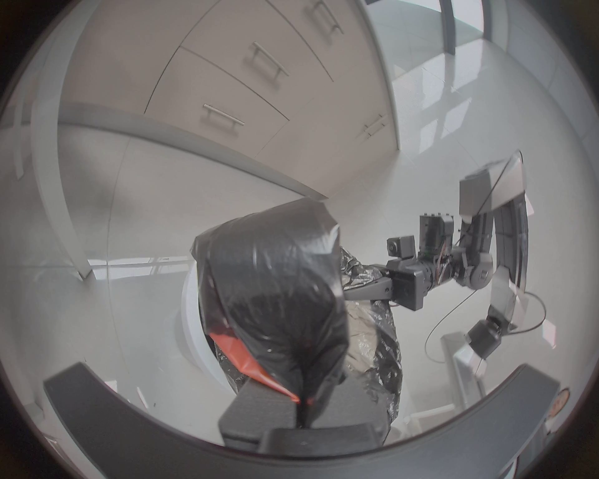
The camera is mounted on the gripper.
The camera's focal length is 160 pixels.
Which is farther out, point x=386, y=104 or point x=350, y=163?
A. point x=386, y=104
B. point x=350, y=163
B. point x=350, y=163
What depth would a depth sensor at the camera report for point x=202, y=148?
A. 1965 mm
B. 534 mm
C. 1024 mm
B. 534 mm
Depth reading at point x=164, y=259?
A. 306 mm
B. 139 mm
C. 94 mm
D. 206 mm
A. 306 mm
Is the gap between the camera and point x=207, y=361 smaller than 59 mm?
A. Yes
B. No
B. No
